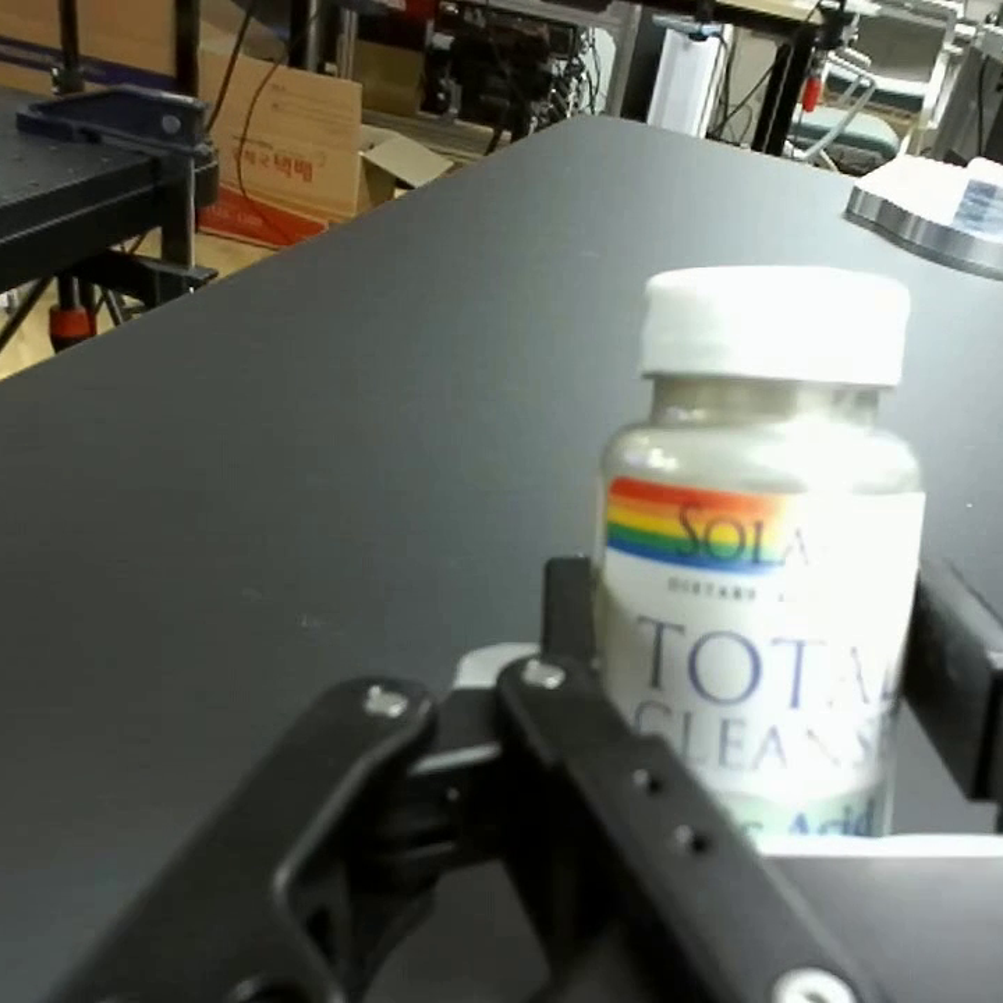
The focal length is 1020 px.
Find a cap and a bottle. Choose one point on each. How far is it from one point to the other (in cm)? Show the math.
Cap: at (769, 322), depth ~ 13.9 cm
Bottle: at (764, 489), depth ~ 13.6 cm
Gap in the image plane ~ 2.3 cm
Depth gap = 13.9 - 13.6 = 0.3 cm
Total distance = sqrt(gap in the image plane**2 + depth gap**2) = sqrt(2.3**2 + 0.3**2) = 2.3 cm
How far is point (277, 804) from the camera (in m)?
0.10
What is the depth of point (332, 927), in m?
0.10
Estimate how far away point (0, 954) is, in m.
0.17
